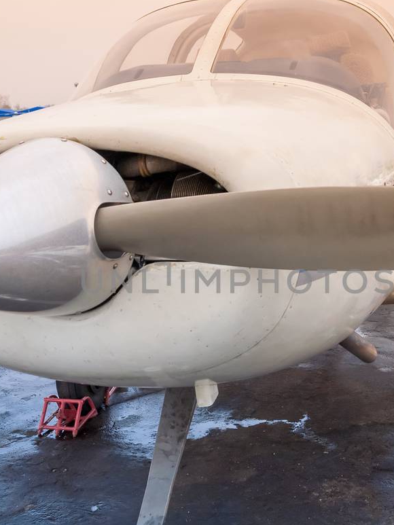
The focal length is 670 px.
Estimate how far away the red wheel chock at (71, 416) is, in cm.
426.2
